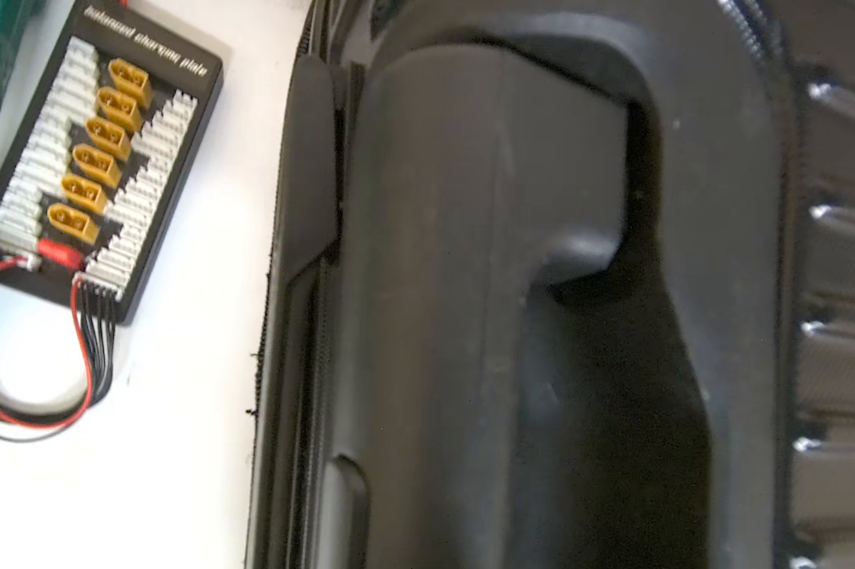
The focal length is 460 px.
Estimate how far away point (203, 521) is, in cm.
23.9
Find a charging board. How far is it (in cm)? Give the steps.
Location: (93, 173)
Edges: (43, 297), (152, 21)
Apparent span = √((152 - 43)² + (297 - 21)²) = 297 px
Real span ≈ 13.4 cm
Depth = focal length · real span / apparent span = 460 · 13.4 / 297 = 20.8 cm
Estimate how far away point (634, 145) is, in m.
0.086
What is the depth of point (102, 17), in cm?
21.6
